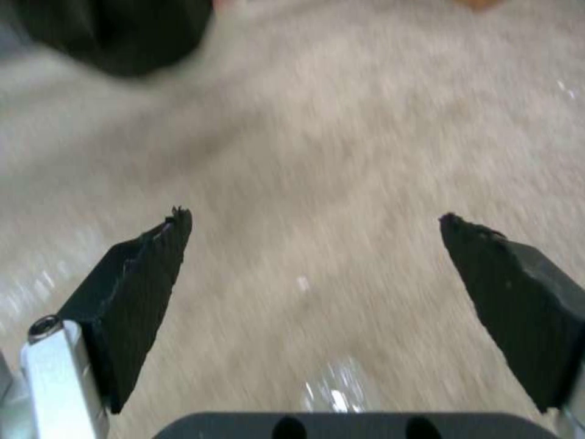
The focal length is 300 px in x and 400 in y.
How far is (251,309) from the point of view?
28.6 centimetres

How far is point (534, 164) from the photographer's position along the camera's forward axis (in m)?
0.415

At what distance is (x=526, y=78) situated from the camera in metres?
0.544

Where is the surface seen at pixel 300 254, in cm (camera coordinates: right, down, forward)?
(0.9, 2.7, 32.2)

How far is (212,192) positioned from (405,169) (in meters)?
0.254

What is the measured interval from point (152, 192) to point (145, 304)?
308mm

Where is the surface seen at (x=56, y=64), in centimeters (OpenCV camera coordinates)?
(-41.5, -20.6, 51.8)

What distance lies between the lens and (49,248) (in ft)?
1.038

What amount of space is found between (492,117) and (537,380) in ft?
1.622

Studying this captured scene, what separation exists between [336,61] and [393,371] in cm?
43.9

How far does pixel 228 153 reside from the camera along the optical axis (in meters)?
0.407

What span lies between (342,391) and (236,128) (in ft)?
1.014

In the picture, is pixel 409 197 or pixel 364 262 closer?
pixel 364 262

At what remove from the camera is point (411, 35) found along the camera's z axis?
24.78 inches

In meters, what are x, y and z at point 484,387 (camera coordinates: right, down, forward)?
(0.165, 0.108, 0.253)

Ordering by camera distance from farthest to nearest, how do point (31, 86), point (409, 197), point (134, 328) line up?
point (31, 86)
point (409, 197)
point (134, 328)

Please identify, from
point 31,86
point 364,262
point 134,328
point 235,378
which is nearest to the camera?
point 134,328

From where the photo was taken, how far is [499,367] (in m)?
0.262

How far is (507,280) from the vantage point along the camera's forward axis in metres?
0.088

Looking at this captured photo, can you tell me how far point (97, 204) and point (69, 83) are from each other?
249 mm

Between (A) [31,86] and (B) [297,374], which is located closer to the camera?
(B) [297,374]

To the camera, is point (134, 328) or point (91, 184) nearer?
point (134, 328)

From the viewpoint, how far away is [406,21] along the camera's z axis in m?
0.668
